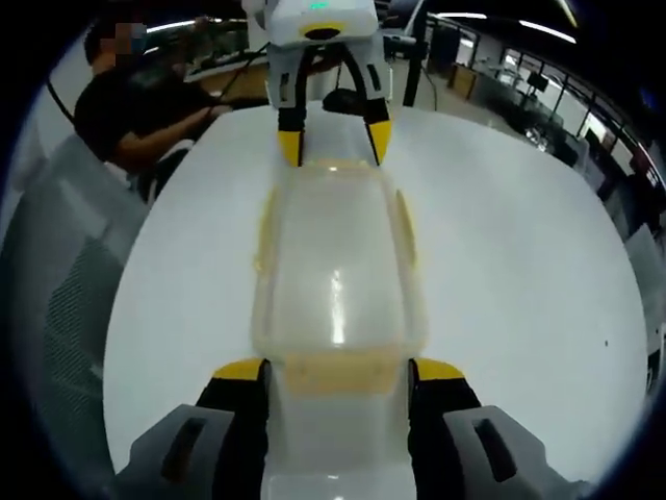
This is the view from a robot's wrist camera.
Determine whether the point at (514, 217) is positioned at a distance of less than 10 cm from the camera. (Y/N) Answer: N.
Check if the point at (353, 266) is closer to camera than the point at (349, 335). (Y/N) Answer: N.
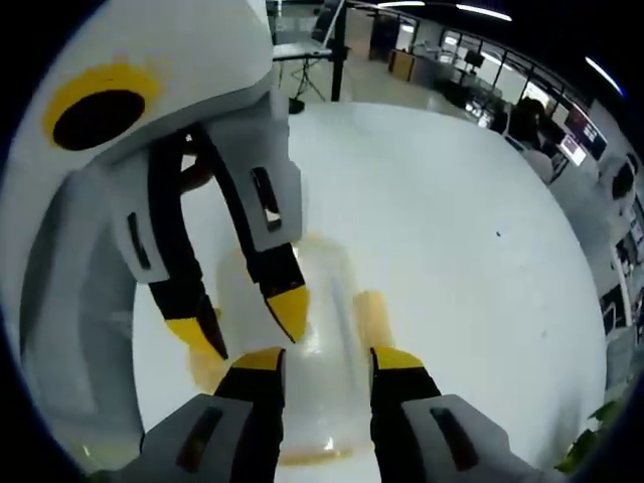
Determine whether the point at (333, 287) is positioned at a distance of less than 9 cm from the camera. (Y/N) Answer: N.
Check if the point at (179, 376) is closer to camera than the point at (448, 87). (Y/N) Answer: Y.
